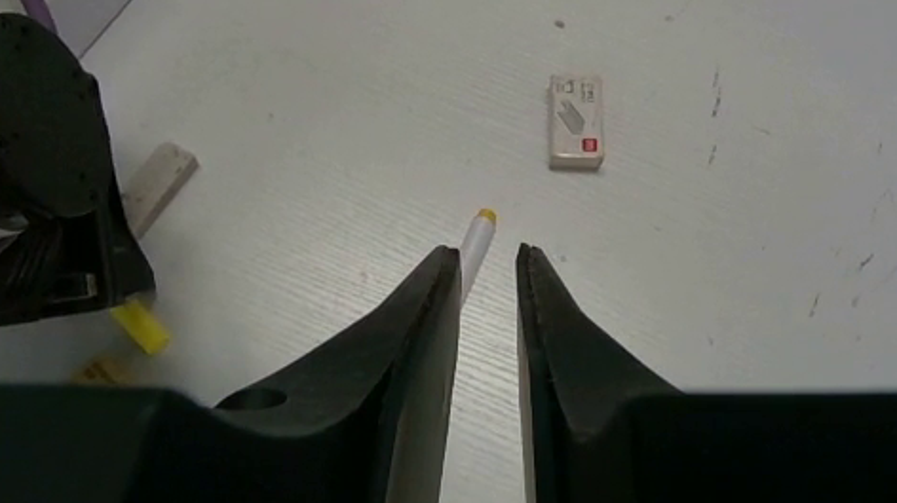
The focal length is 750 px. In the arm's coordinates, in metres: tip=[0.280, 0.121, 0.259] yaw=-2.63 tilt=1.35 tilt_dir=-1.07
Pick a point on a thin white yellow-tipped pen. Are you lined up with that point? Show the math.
Thin white yellow-tipped pen: at (477, 238)
Spot straight below the gripper: (465, 437)
Error right in the picture ≈ 0.002 m
Error up in the picture ≈ 0.104 m
Picture right, in the arm's axes = (cos(yaw), sin(yaw)) = (cos(-2.63), sin(-2.63)) = (-0.872, -0.490)
Picture up, in the arm's axes = (-sin(yaw), cos(yaw)) = (0.490, -0.872)
Move = error right * picture right + error up * picture up = 0.002 * (-0.872, -0.490) + 0.104 * (0.490, -0.872) = (0.049, -0.092) m
Target = tip + move = (0.280, 0.121) + (0.049, -0.092) = (0.329, 0.029) m
Length of the move = sqrt(0.049^2 + (-0.092)^2) = 0.104 m
Lined up (within 0.02 m)? 0.104 >= 0.02, so no
